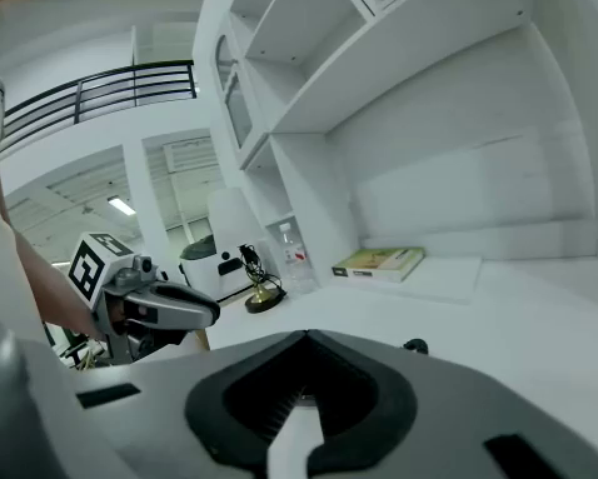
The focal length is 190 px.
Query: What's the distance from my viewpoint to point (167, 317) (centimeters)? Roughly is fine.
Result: 17 cm
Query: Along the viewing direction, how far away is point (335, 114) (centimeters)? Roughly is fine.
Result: 50 cm
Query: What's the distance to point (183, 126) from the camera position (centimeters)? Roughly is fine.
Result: 177 cm
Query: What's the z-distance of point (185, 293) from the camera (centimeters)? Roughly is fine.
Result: 26 cm
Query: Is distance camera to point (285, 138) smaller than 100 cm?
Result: yes
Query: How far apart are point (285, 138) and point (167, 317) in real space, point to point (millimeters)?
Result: 549 mm
